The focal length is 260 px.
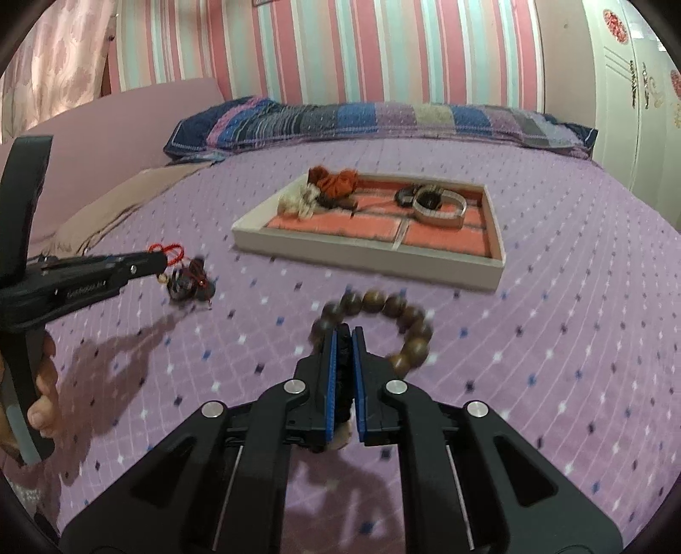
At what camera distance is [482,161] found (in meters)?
0.620

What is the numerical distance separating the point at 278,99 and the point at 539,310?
1.874m

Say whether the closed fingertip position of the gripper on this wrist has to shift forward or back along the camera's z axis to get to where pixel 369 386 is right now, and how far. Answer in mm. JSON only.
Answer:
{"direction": "back", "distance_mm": 48}

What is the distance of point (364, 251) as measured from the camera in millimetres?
267

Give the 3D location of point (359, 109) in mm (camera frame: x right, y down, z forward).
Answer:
(85, -688, 972)

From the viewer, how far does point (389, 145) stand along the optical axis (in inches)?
31.91

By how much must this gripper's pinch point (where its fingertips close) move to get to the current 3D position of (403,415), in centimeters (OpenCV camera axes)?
(1.8, 0.6, -6.2)

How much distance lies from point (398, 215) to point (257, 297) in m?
0.233

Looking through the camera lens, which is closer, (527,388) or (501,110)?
(527,388)

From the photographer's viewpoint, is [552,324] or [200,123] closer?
[552,324]

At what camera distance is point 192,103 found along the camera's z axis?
122.3cm

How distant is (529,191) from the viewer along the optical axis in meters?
0.446

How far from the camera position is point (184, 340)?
21.5 centimetres

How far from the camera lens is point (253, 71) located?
1.373 m

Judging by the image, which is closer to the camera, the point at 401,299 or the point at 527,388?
the point at 527,388

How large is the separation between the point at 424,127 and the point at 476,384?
1027 mm

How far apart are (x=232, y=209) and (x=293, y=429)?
1.637ft

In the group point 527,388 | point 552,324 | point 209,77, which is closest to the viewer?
point 527,388

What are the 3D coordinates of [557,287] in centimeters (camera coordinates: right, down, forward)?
(24.7, 1.8, 22.2)

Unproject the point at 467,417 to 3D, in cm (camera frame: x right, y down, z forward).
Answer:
(3.7, 4.2, 6.1)

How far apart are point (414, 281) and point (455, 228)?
13.2 centimetres

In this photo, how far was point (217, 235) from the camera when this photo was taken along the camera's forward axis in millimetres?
396

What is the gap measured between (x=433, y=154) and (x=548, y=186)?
34.8cm

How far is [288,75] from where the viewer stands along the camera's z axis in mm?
1377

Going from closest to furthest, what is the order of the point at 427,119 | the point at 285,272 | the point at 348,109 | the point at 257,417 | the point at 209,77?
the point at 257,417
the point at 285,272
the point at 427,119
the point at 348,109
the point at 209,77

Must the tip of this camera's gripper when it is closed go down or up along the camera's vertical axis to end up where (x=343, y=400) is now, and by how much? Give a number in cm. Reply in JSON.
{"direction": "down", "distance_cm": 2.1}

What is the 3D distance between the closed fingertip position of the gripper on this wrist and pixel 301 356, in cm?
8.4
